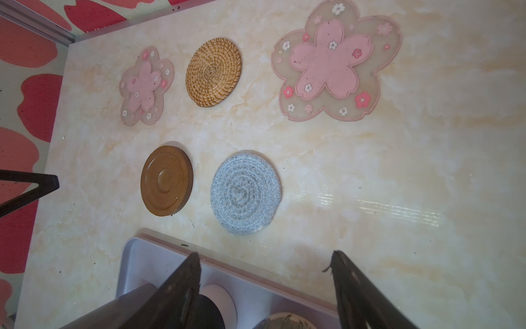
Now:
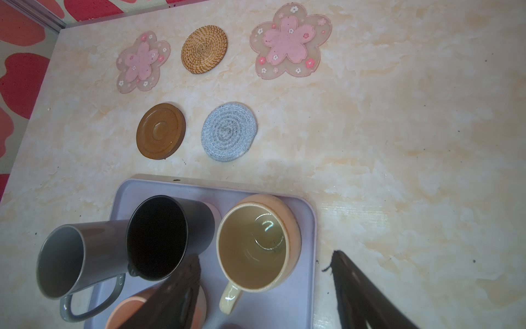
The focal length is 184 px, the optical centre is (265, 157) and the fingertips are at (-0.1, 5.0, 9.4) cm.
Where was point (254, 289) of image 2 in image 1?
out of view
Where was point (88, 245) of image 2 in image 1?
out of view
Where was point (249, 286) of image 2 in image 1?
out of view
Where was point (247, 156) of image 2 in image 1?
[268, 232]
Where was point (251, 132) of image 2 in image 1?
[273, 200]
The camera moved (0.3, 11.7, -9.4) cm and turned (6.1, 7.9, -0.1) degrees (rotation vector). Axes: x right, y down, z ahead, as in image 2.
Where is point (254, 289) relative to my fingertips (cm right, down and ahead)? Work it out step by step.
Match in image 1: out of view, so can't triangulate
Depth by eye ≈ 19.1 cm
Right of the camera ≈ -1.2 cm
Down from the camera ≈ 12.8 cm
Offset = (right, down, depth) - fingertips = (-1.2, 12.8, 19.1) - (-0.1, 5.0, 9.4) = (-1.1, 7.8, 9.7) cm
Between the fingers? no
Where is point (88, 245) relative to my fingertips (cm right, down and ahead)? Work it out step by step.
Match in image 1: out of view, so can't triangulate
Depth by eye ≈ 22.8 cm
Right of the camera ≈ -22.0 cm
Down from the camera ≈ 10.2 cm
Offset = (right, down, depth) - fingertips = (-22.0, 10.2, 22.8) - (-0.1, 5.0, 9.4) = (-21.9, 5.2, 13.4) cm
Between the fingers? no
